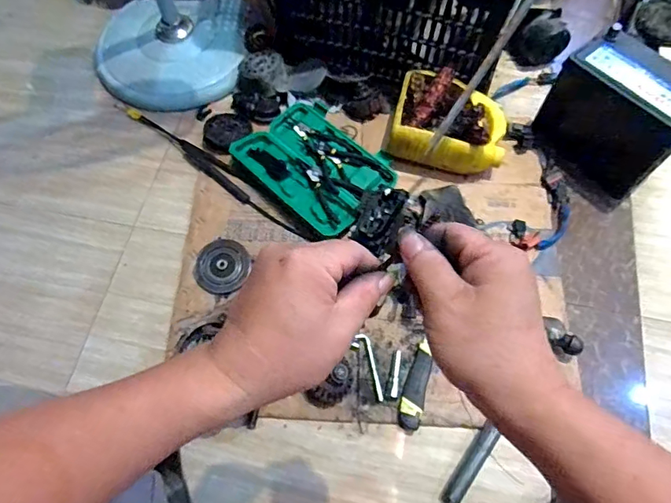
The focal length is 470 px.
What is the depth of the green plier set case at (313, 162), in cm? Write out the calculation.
Endpoints: (236, 140), (346, 232)
Actual size ≈ 29.3 cm
Apparent size = √((346 - 236)² + (232 - 140)²) = 143 px
Depth = focal length · actual size / apparent size = 470 · 29.3 / 143 = 96.3 cm
